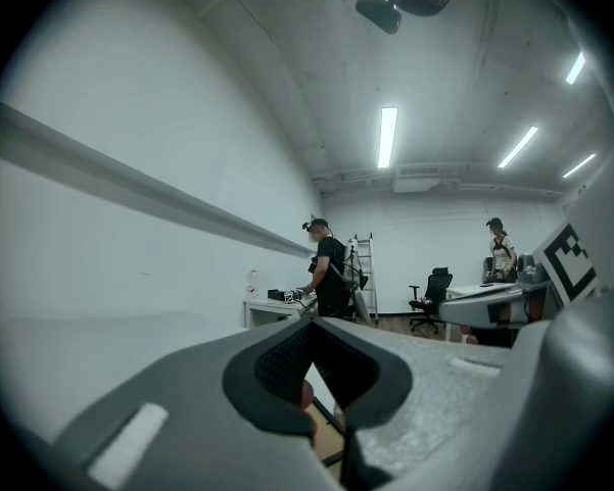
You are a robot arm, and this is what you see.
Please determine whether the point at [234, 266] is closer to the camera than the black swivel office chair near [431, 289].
Yep.
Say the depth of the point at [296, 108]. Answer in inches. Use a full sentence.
Measured from the camera, the point at [296, 108] is 63.7 inches away.
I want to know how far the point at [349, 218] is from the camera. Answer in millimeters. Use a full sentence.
The estimated depth of the point at [349, 218] from the camera is 3534 millimeters.
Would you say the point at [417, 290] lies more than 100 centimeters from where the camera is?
Yep.
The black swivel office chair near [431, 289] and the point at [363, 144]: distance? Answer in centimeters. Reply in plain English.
Straight-line distance, the black swivel office chair near [431, 289] to the point at [363, 144]: 291.6 centimeters.
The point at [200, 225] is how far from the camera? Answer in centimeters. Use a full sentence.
Relative to the camera, the point at [200, 225] sits at a depth of 98.0 centimeters.
